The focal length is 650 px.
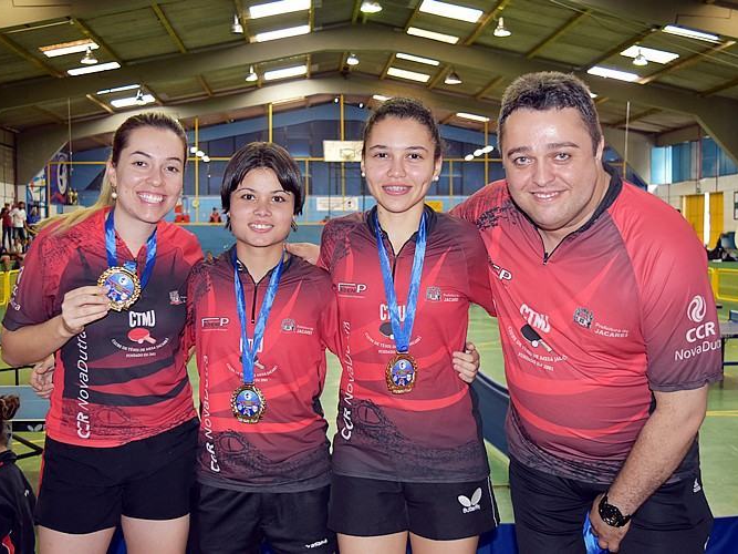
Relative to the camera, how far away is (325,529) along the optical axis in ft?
8.12

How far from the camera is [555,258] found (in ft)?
7.64

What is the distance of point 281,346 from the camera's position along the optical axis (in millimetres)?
2509

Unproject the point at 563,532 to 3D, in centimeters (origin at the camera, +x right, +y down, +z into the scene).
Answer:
(73, 95, 244)

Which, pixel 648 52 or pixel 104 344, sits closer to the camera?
pixel 104 344

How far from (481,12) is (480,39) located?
225 centimetres

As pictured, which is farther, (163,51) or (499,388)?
(163,51)

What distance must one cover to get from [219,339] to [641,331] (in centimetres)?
153

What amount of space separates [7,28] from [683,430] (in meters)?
14.0

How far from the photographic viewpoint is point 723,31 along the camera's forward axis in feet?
43.9

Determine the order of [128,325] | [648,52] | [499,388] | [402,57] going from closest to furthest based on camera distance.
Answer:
1. [128,325]
2. [499,388]
3. [648,52]
4. [402,57]

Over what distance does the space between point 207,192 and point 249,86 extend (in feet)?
19.2

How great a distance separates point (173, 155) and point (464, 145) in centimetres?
3052

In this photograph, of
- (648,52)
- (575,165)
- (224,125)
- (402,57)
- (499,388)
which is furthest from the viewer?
(224,125)

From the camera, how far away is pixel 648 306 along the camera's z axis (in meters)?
2.12

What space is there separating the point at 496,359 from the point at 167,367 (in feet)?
27.2

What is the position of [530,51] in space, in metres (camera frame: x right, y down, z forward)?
(4.65, -6.48, 18.80)

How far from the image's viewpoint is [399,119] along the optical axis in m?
2.54

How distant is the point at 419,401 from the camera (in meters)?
2.45

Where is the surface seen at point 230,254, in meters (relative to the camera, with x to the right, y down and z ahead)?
(-0.57, -0.09, 2.67)

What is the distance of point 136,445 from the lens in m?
2.47

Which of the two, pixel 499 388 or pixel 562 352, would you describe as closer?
pixel 562 352

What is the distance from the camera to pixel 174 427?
256 centimetres
